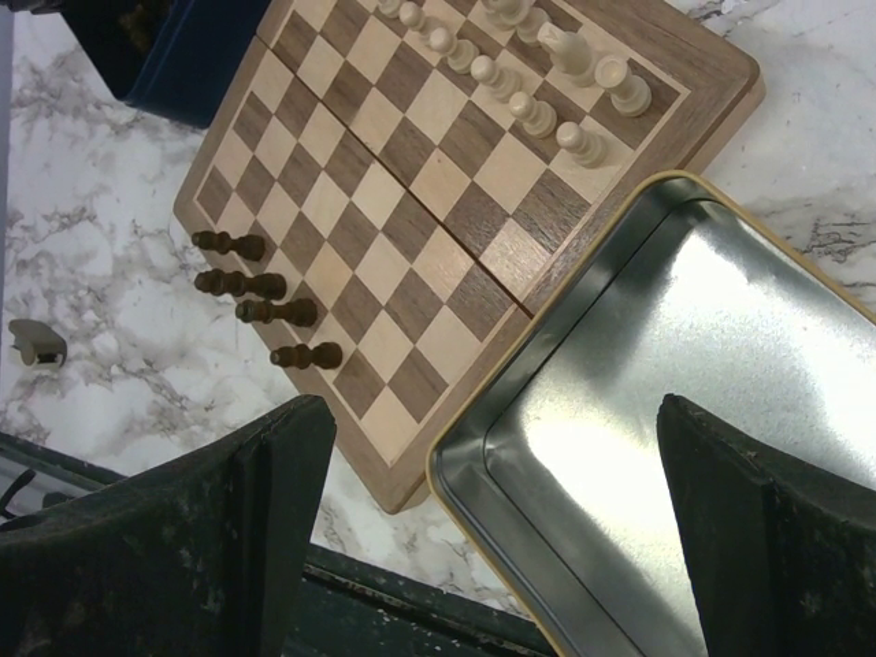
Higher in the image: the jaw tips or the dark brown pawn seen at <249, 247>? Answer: the dark brown pawn seen at <249, 247>
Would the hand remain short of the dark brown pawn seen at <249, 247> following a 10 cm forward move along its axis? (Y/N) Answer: Y
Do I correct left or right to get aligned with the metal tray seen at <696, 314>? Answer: right
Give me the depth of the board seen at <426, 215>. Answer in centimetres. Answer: ~31.8 cm
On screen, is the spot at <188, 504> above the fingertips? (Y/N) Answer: N
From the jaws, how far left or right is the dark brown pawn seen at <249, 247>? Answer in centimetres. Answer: 16.1 cm to the left
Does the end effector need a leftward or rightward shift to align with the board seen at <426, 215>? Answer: left
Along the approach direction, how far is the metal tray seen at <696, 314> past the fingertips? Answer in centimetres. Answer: ~9.8 cm
